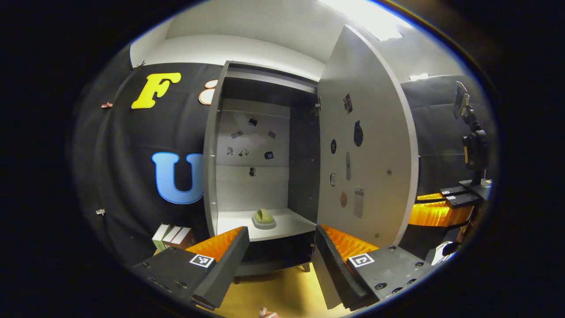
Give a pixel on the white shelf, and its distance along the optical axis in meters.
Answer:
[287, 223], 0.492 meters

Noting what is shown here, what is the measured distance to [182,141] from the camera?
2.089 feet

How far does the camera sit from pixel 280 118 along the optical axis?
0.73 m

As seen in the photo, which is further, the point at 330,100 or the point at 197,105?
the point at 197,105

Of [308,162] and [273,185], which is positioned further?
[273,185]

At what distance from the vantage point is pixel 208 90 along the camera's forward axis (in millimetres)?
720

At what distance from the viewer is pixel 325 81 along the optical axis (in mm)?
422

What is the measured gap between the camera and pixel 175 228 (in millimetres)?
403

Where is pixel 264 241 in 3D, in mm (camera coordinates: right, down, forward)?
(-84, 456, 592)

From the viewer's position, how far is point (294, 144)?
0.68m

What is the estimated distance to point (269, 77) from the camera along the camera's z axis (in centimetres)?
42.6

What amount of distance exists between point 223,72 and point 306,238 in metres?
0.76

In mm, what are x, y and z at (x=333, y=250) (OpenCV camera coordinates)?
(42, 82, 87)

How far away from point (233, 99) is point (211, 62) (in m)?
0.56

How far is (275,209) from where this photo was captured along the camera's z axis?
0.67 m

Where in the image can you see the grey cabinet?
(212,145)

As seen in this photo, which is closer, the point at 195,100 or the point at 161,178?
the point at 161,178

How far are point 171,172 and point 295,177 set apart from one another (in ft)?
2.16

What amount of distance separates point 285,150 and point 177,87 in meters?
0.82
